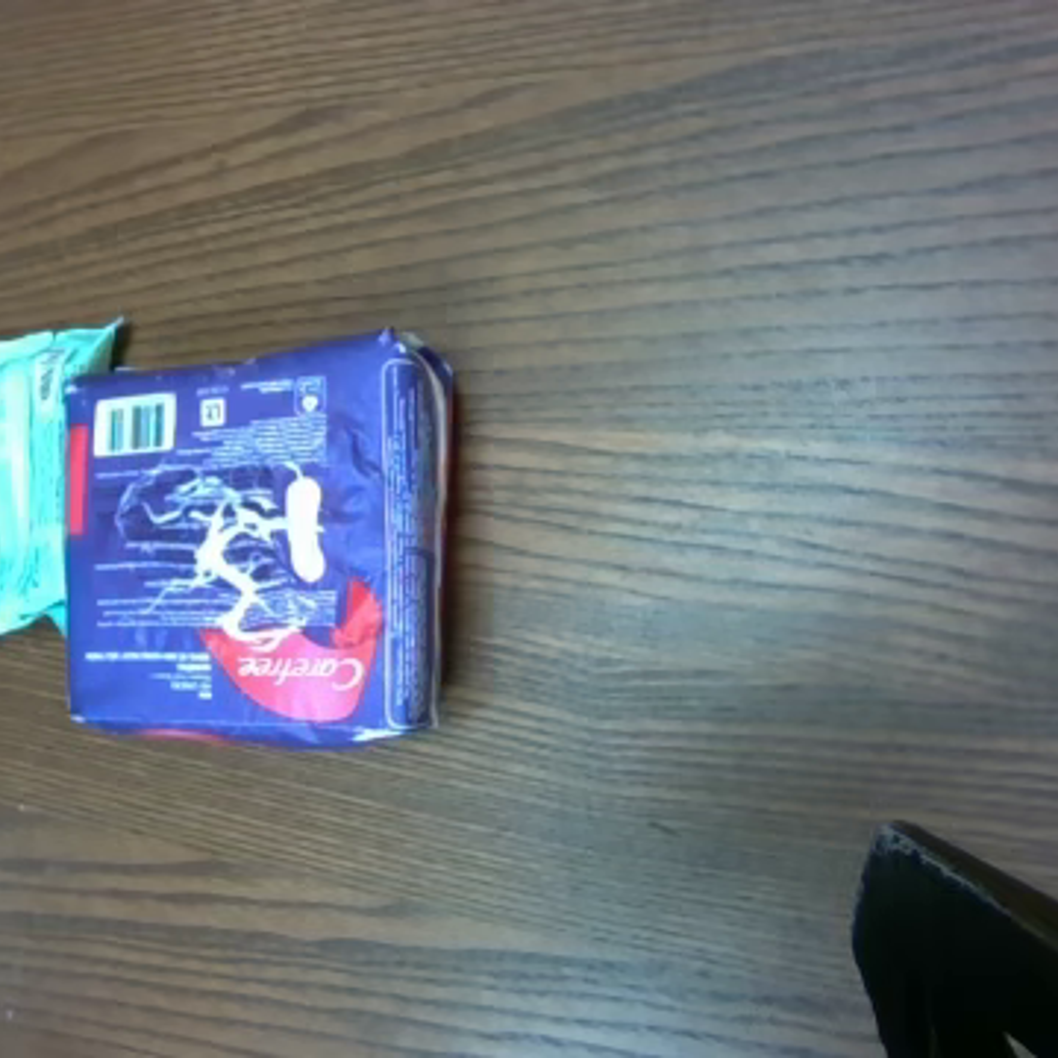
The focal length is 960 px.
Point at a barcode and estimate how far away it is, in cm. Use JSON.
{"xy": [136, 421], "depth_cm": 31.1}
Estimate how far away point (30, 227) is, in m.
0.412
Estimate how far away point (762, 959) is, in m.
0.282
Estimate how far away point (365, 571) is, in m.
0.276
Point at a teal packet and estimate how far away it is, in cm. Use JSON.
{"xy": [4, 586], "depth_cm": 36.3}
